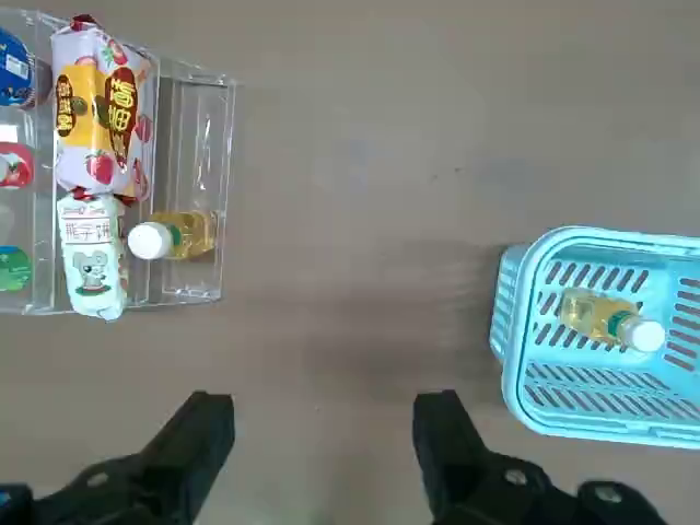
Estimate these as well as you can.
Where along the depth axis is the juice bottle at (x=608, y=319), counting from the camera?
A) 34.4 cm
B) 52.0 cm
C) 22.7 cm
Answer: B
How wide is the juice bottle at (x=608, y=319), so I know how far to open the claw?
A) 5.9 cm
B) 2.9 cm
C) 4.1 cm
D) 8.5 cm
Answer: A
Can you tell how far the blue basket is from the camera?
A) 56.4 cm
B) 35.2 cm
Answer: A
